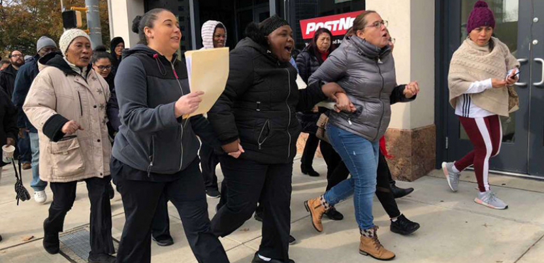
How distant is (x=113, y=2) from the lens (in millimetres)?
10039

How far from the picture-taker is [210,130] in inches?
111

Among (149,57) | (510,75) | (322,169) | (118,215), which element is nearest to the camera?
(149,57)

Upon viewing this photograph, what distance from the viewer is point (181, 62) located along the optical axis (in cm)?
286

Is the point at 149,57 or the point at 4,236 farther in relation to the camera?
the point at 4,236

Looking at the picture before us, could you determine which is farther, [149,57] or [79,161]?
[79,161]

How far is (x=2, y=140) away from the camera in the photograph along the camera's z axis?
387 cm

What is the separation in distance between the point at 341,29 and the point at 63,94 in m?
3.84

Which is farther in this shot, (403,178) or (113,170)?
(403,178)

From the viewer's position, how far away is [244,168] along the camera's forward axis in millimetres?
2982

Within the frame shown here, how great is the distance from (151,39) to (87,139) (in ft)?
4.15

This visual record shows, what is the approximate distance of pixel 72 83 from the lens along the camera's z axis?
335 centimetres

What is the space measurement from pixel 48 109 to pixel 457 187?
4.02 metres

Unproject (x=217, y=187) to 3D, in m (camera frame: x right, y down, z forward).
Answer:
(-0.62, 0.65, 5.23)

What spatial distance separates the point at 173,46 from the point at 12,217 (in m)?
3.43

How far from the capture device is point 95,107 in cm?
345

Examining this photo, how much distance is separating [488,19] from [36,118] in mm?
3786

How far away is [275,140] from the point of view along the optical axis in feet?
9.70

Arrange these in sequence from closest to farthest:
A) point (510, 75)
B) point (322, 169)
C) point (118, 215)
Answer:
point (510, 75) → point (118, 215) → point (322, 169)

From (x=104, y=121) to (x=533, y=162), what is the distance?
4442 millimetres

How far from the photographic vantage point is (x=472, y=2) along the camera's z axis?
5.23 meters

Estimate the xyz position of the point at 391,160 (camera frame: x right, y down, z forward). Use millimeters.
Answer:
(1427, 343, 5438)

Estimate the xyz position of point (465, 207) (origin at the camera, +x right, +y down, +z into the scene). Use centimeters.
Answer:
(185, 73, 436)
